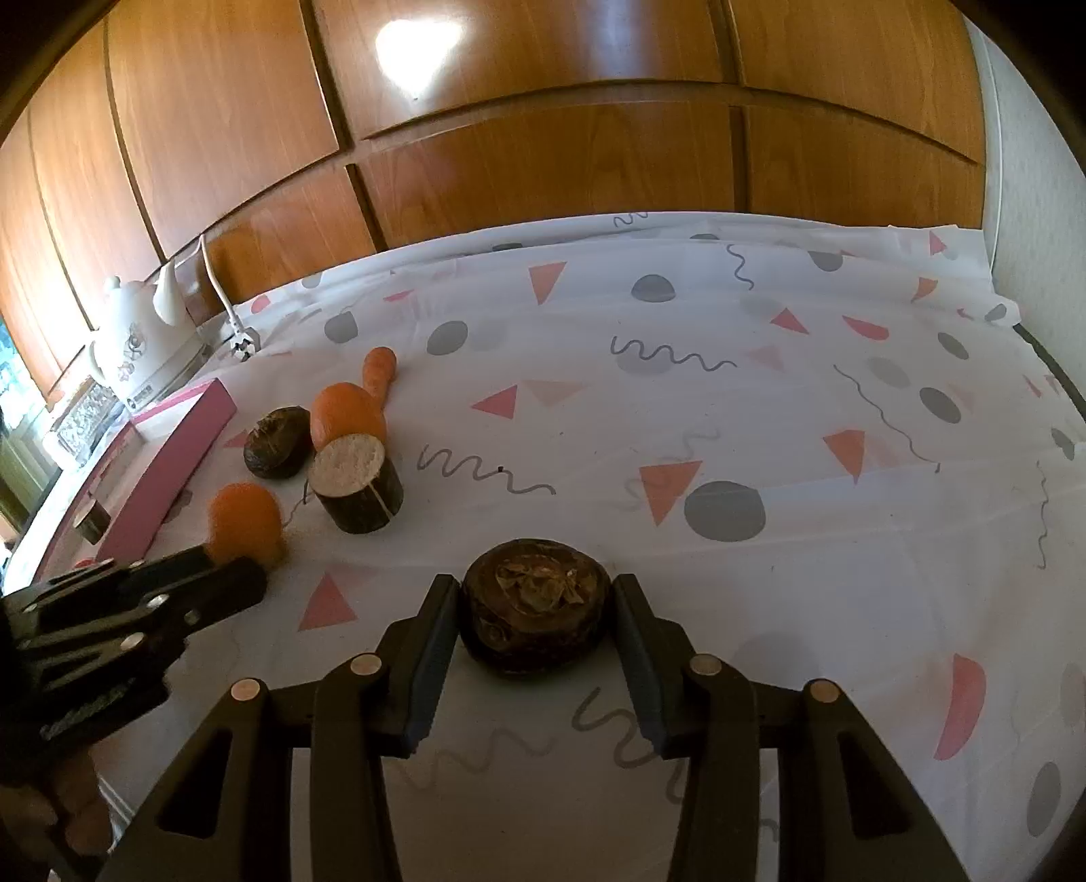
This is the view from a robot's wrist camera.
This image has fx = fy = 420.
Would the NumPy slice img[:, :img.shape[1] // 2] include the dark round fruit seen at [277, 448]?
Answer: yes
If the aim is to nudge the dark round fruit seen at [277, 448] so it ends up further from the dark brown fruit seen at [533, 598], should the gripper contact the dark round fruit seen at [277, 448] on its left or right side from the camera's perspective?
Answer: right
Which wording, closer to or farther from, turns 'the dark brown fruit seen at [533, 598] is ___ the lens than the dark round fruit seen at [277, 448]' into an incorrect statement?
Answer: farther from
